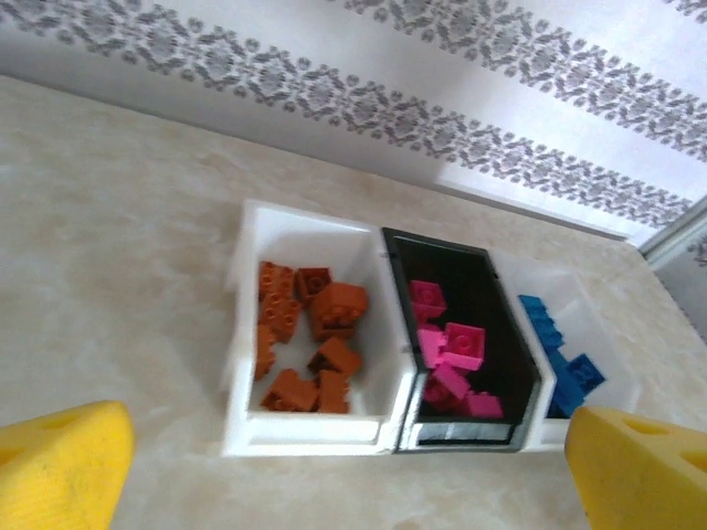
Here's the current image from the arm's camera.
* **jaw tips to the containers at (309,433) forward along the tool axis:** 5.5 in.
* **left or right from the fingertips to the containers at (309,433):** Left.
